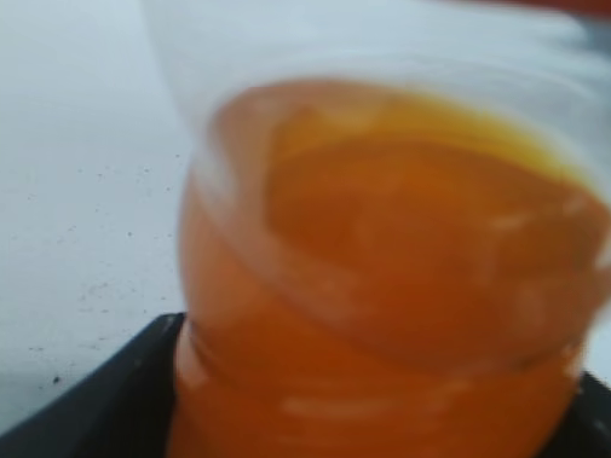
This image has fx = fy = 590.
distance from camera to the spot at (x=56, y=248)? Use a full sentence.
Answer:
The depth of the spot at (x=56, y=248) is 0.183 meters.
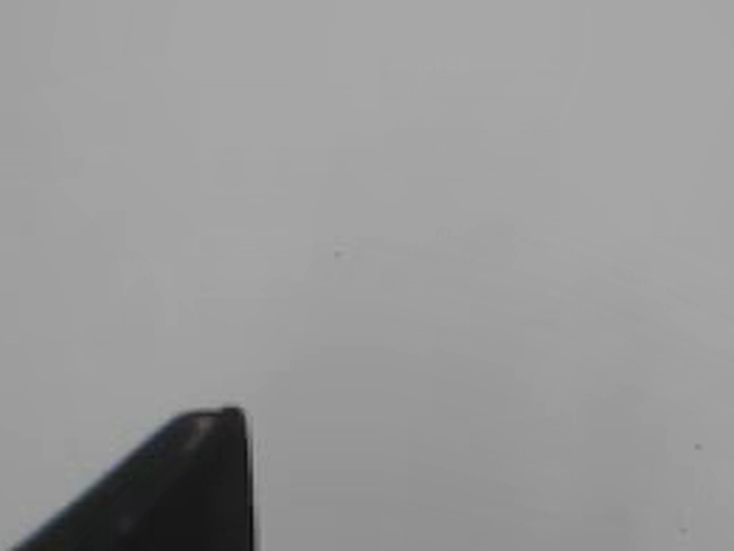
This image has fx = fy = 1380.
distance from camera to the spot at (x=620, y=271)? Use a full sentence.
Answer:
The depth of the spot at (x=620, y=271) is 0.422 meters.
